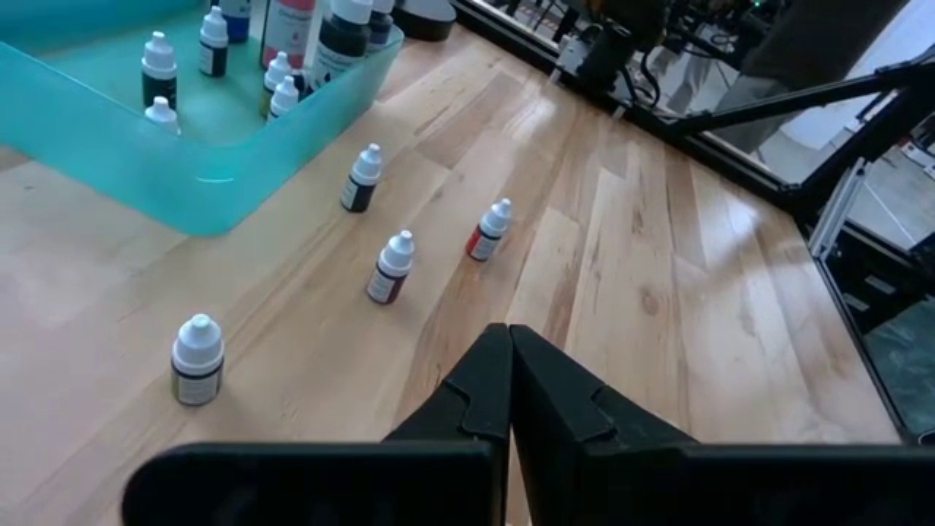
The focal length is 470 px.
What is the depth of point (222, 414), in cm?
20.3
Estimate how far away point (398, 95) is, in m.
0.470
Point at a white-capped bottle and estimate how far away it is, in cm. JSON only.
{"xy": [485, 238], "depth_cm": 33.1}
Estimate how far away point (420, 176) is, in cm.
38.9
